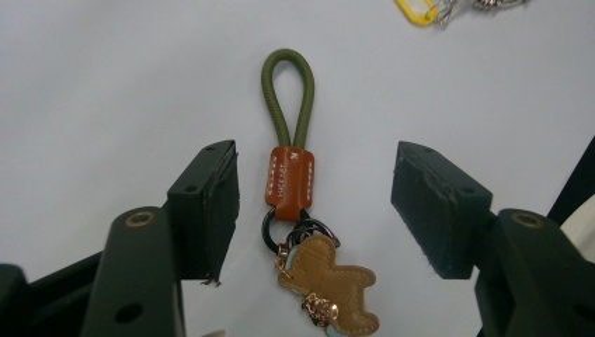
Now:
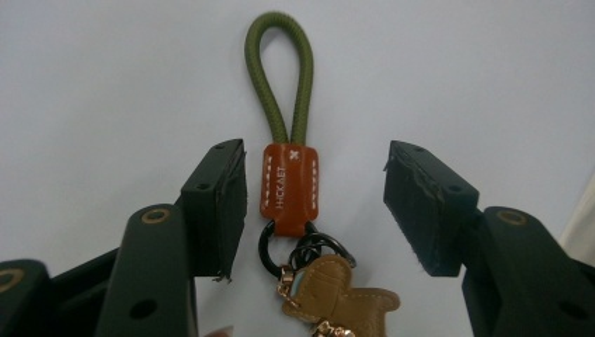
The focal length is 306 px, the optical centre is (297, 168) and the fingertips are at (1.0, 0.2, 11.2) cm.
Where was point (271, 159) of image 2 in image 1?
[276, 158]
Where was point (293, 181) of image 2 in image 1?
[292, 176]
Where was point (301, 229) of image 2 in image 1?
[296, 215]
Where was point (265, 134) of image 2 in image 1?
[273, 140]
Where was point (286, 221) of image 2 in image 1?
[285, 207]
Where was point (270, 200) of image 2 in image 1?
[273, 190]
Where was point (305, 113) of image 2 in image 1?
[305, 124]
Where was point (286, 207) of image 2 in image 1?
[286, 196]
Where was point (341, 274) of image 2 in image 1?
[327, 251]
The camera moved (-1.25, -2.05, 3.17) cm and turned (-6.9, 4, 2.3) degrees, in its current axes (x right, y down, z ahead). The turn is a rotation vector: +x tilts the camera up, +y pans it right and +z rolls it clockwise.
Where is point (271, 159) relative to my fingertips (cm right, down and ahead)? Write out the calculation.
In image 1: (276, 158)
Lens distortion: small
With the camera's turn undone = (276, 158) rotated by (6.9, -4, -2.3) degrees = (253, 122)
Disparity in y = 122 - 159 = -37 px
Pixels from centre = 122 - 168 = -46 px
Depth = (focal length * move down - pixels from centre * move ahead) / disparity = (306 * (-2.05) - (-46) * 3.17) / (-37) = (-627.3 - (-145.82)) / (-37) = -481.48 / (-37) = 13.0 cm
Right of the camera = (x - centre x) * depth / focal length = (271 - 297) * 13.0 / 306 = -1.1 cm
Down from the camera = (y - centre y) * depth / focal length = (159 - 168) * 13.0 / 306 = -0.4 cm
Offset = (right, down, depth) - fingertips = (-1.1, -0.4, 13.0) - (1.0, 0.2, 11.2) = (-2.1, -0.6, 1.8) cm
Would closing now pinch that exact spot? no
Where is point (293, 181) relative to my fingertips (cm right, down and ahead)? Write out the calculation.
In image 1: (292, 176)
Lens distortion: small
With the camera's turn undone = (292, 176) rotated by (6.9, -4, -2.3) degrees = (270, 140)
Disparity in y = 140 - 181 = -41 px
Pixels from centre = 140 - 168 = -28 px
Depth = (focal length * move down - pixels from centre * move ahead) / disparity = (306 * (-2.05) - (-28) * 3.17) / (-41) = (-627.3 - (-88.76)) / (-41) = -538.54 / (-41) = 13.1 cm
Right of the camera = (x - centre x) * depth / focal length = (293 - 297) * 13.1 / 306 = -0.2 cm
Down from the camera = (y - centre y) * depth / focal length = (181 - 168) * 13.1 / 306 = 0.6 cm
Offset = (right, down, depth) - fingertips = (-0.2, 0.6, 13.1) - (1.0, 0.2, 11.2) = (-1.2, 0.4, 1.9) cm
Would closing now pinch that exact spot? no
